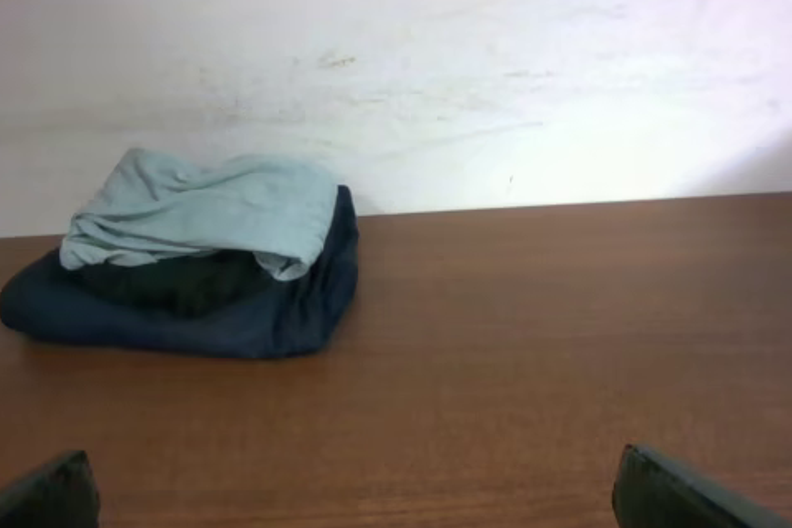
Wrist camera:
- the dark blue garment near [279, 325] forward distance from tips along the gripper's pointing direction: 0.274 m
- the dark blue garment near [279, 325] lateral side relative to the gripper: left
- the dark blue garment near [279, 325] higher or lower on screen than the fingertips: higher
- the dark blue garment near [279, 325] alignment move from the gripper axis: 0.058 m left, 0.130 m down
